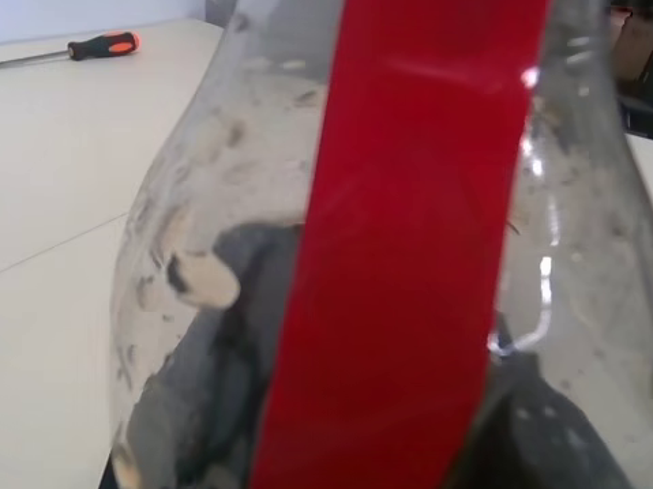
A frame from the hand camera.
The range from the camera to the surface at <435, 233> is 8 centimetres.
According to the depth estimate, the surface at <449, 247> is 8 centimetres from the camera.
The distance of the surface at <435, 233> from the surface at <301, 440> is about 3 centimetres.
